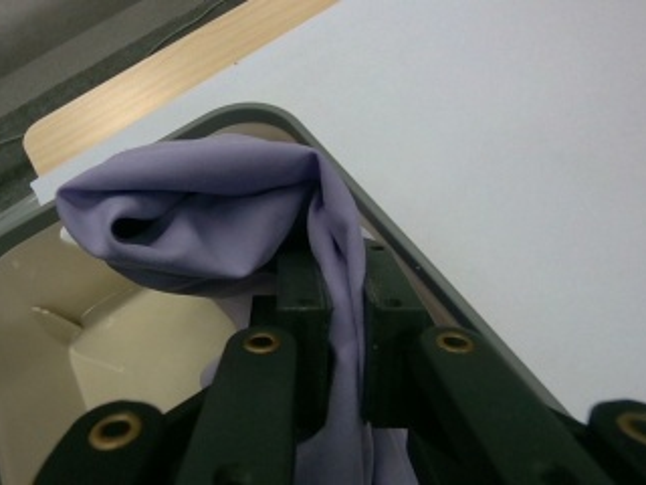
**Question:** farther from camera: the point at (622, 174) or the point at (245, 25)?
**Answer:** The point at (245, 25).

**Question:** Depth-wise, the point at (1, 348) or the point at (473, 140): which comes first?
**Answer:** The point at (1, 348).

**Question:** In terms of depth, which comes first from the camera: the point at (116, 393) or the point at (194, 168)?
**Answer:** The point at (194, 168).

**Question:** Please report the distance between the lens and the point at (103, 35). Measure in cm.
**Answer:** ~153.4 cm.

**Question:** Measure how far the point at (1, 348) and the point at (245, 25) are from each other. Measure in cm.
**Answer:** ~36.8 cm.

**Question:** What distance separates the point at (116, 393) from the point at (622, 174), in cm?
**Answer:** ~34.7 cm.

